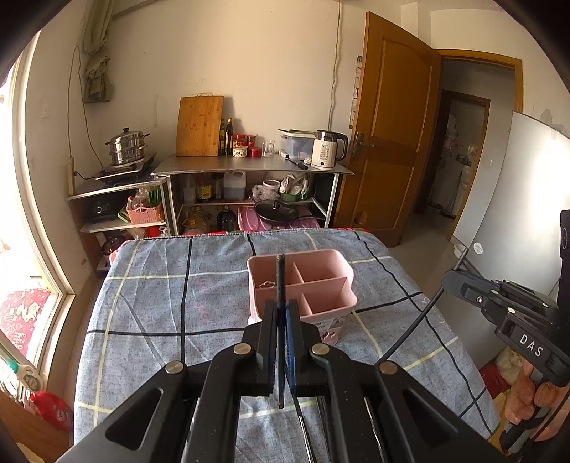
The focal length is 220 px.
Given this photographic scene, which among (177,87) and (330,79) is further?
(330,79)

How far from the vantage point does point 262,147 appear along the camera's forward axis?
142.2cm

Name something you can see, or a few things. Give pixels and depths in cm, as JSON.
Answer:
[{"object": "pink caddy", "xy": [331, 271], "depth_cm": 36.3}, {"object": "blue plaid cloth", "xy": [160, 303], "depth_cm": 38.5}]

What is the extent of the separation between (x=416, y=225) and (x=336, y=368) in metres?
3.06

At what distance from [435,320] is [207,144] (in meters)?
1.56

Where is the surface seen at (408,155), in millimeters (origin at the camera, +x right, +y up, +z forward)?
(1000, 746, 1424)

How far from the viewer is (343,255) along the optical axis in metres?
0.59

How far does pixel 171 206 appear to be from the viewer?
1.16 m

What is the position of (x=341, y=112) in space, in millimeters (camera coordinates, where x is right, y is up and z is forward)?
(471, 1107, 1470)

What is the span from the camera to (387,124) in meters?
1.24

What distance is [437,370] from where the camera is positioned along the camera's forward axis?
30.0 centimetres

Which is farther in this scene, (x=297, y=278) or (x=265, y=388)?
(x=297, y=278)

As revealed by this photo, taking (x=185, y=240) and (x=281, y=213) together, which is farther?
(x=281, y=213)

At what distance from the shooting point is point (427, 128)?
1295 millimetres

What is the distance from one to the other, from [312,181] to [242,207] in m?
0.59

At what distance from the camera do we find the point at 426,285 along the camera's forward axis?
5.276ft

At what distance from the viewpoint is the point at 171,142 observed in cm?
131.1

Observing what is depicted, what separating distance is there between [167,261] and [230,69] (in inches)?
56.33
